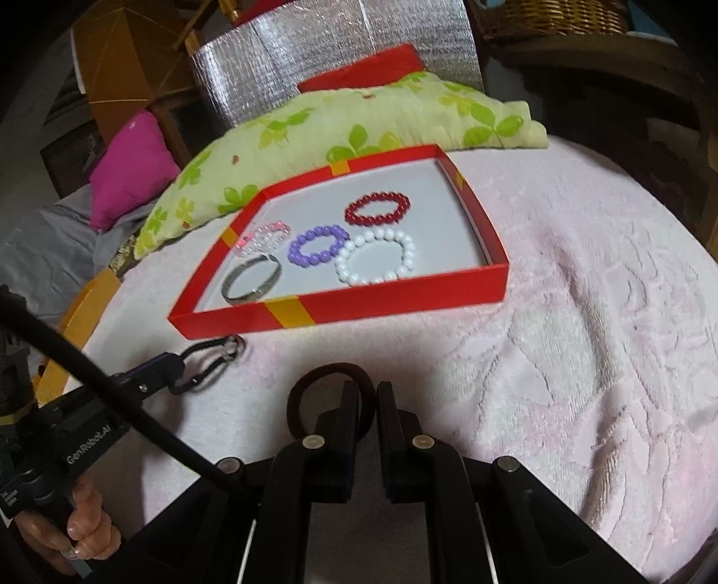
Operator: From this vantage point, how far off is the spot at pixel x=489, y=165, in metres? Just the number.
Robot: 0.306
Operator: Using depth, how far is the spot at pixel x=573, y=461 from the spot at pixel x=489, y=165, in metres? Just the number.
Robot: 0.358
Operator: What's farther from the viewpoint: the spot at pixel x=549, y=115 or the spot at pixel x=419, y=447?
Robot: spot at pixel x=549, y=115
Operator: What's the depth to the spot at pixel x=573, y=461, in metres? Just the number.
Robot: 0.087
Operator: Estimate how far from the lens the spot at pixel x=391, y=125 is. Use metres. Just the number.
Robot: 0.345
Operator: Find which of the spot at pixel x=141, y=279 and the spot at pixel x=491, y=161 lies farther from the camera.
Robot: spot at pixel x=141, y=279
